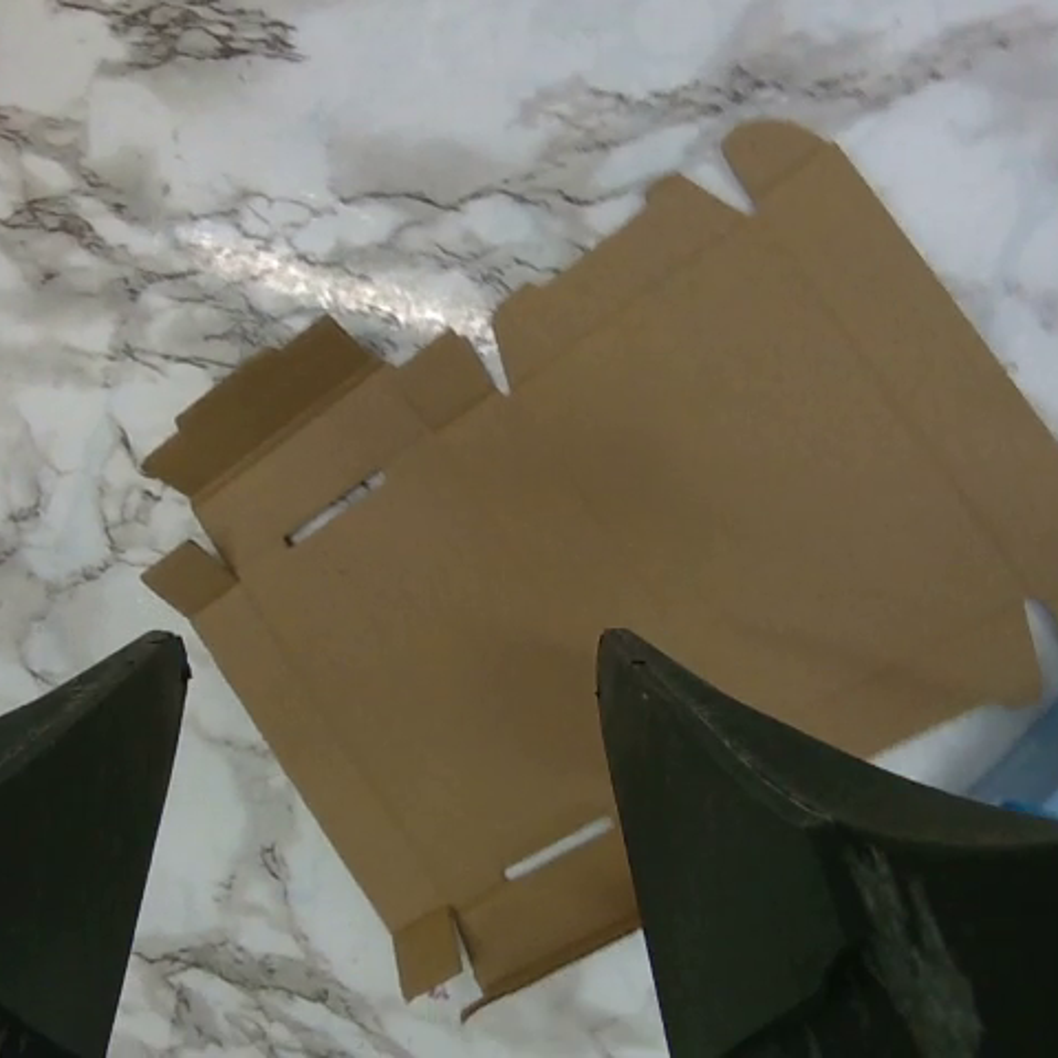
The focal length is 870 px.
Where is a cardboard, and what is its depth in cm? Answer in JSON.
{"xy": [757, 452], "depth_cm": 23.8}
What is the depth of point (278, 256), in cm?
27.4
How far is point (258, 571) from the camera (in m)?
0.286
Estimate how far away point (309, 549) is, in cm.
28.1
